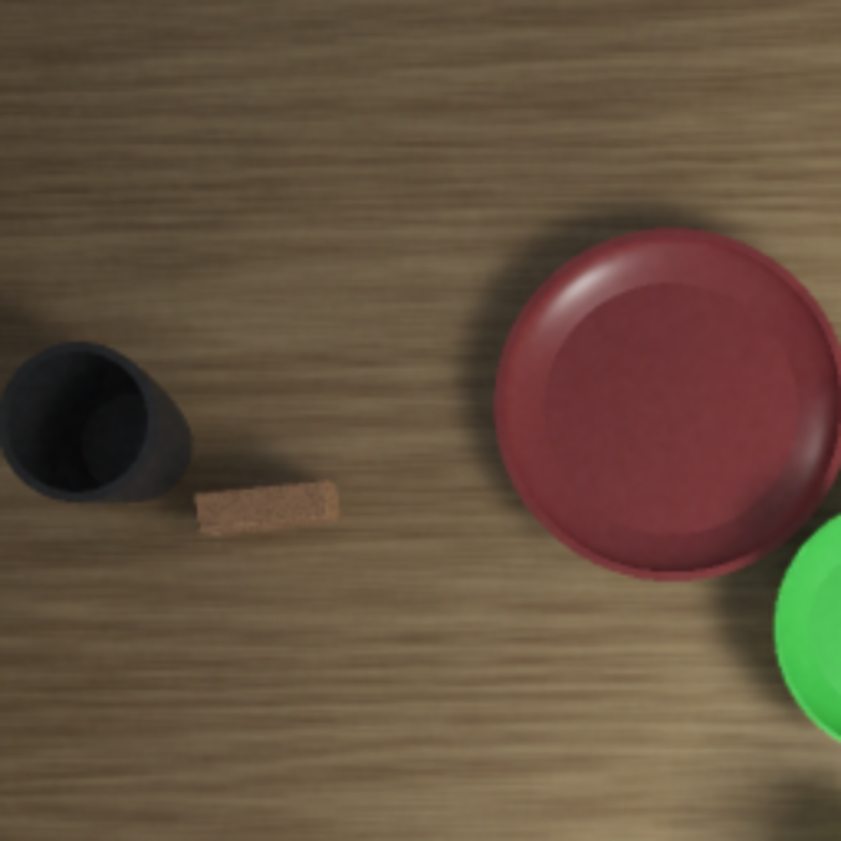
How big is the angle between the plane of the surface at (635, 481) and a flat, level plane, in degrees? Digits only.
0
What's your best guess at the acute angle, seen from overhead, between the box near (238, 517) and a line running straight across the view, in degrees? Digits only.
6
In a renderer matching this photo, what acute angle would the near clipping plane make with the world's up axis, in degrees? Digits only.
79
